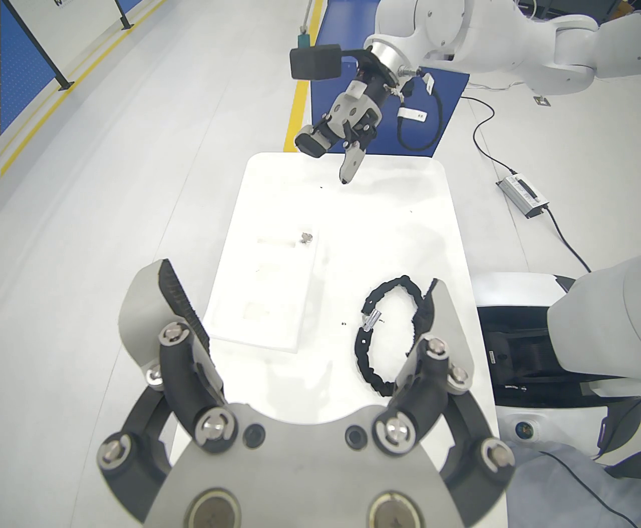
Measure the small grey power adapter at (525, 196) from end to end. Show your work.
True span ~ 28.7 cm
Opposite edges: (507, 176), (541, 213)
Span in pixels = sqrt((541 - 507)**2 + (213 - 176)**2) = 50 px
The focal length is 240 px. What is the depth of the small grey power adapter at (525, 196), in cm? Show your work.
Depth = focal length * true span / span in pixels = 240 * 28.7 / 50 = 137.8 cm
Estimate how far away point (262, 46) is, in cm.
236.3
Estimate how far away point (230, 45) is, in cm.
242.7
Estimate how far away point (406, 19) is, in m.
0.282
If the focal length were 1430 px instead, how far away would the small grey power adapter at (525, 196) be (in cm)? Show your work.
Depth = focal length * true span / span in pixels = 1430 * 28.7 / 50 = 820.8 cm
